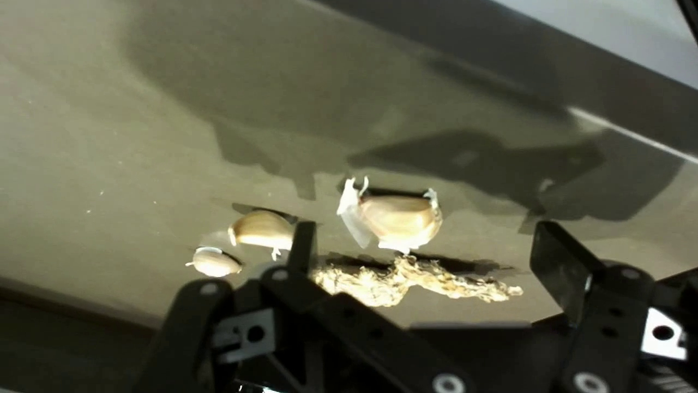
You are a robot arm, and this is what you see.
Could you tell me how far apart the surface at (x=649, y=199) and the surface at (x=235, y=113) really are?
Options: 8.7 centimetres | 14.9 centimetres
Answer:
14.9 centimetres
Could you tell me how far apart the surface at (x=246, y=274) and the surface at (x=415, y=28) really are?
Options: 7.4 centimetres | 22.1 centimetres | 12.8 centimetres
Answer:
22.1 centimetres
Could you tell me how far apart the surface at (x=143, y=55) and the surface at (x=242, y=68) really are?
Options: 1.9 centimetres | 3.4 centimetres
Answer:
3.4 centimetres
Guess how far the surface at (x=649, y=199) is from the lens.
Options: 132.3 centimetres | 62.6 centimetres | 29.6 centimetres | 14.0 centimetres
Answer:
14.0 centimetres
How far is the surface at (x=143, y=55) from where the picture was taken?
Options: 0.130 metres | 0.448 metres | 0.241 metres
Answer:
0.130 metres
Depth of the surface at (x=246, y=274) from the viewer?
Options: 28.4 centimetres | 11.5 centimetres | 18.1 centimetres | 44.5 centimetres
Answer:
28.4 centimetres
